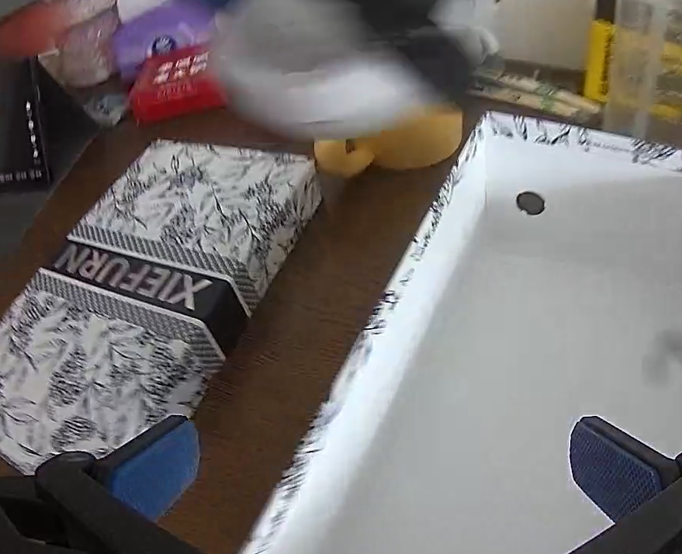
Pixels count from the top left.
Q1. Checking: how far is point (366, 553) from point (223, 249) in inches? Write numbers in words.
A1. Eight inches

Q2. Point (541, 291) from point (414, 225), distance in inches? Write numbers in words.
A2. Four inches

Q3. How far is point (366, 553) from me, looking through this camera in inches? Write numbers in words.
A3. Ten inches

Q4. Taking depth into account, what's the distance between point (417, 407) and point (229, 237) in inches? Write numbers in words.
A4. Six inches

